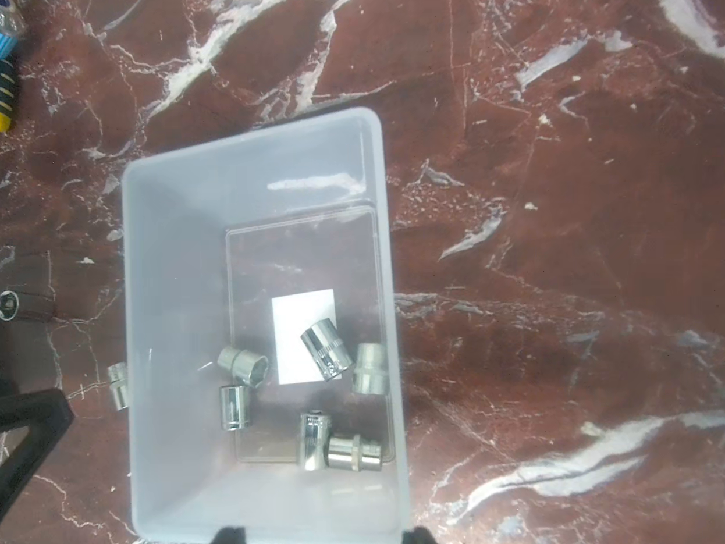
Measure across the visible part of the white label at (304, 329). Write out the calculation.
True span ≈ 4.5 cm
Endpoints: (302, 293), (309, 381)
Span in pixels = √((309 − 302)² + (381 − 293)²) = 88 px
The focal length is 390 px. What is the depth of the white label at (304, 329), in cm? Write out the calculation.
Depth = focal length × true span ÷ span in pixels = 390 × 4.5 ÷ 88 = 19.9 cm
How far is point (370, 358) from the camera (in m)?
0.190
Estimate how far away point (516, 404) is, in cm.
18.9
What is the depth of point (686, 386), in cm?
17.1
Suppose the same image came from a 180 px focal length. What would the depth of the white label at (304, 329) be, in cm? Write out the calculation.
Depth = focal length × true span ÷ span in pixels = 180 × 4.5 ÷ 88 = 9.2 cm
